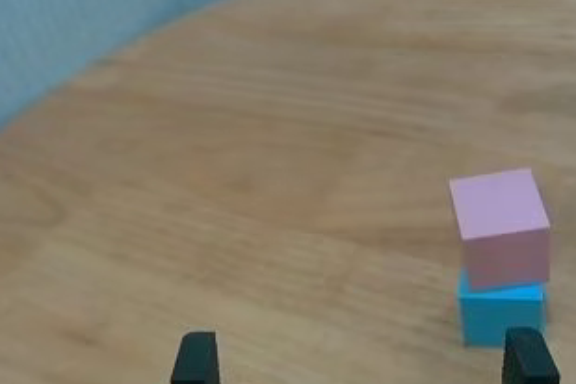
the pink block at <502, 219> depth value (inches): 10
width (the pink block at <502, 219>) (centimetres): 3
